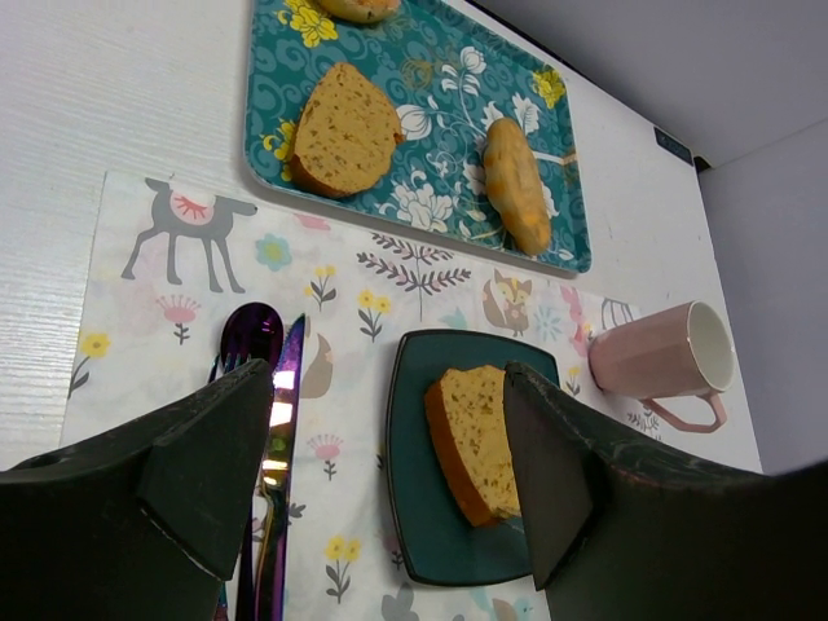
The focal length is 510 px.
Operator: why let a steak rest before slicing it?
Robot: So it keeps its juices
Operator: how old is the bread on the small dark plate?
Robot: I can't tell how old the bread is from a photo.
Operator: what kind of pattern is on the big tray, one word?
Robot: Floral
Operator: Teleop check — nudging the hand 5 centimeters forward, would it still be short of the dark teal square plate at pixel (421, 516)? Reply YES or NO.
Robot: NO
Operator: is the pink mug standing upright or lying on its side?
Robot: It's lying on its side.
